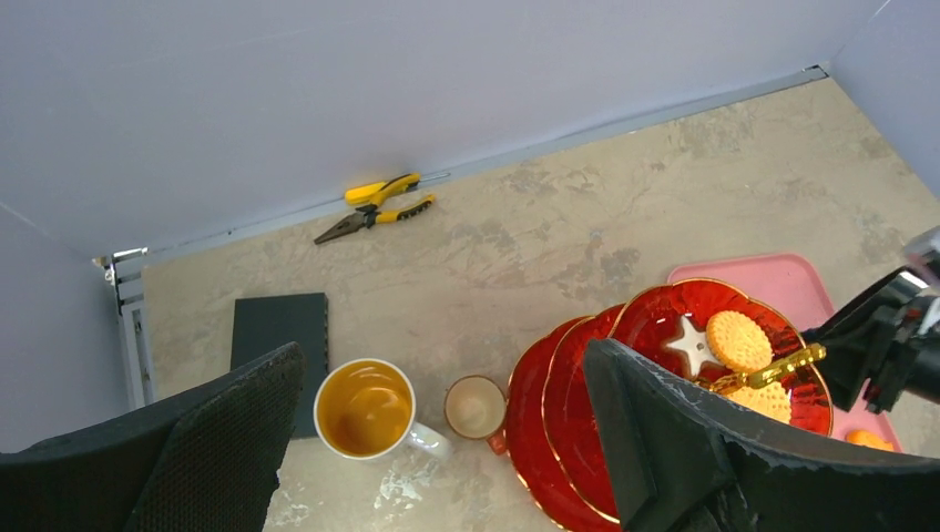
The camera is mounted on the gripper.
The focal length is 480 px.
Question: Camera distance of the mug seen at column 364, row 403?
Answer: roughly 484 mm

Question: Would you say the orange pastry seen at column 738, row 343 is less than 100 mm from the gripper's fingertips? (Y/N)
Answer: N

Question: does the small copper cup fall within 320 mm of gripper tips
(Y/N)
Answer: N

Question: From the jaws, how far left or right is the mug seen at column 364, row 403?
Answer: left: 107 mm

